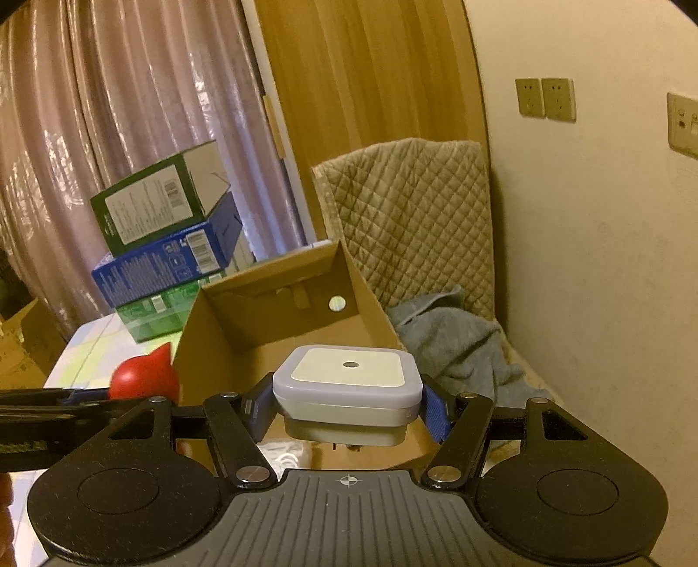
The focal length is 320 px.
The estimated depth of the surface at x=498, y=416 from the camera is 8.3 cm.
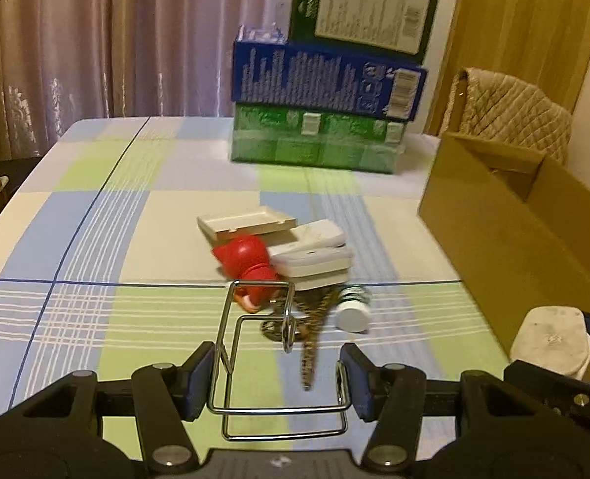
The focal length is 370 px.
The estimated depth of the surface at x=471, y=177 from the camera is 37.6 cm.
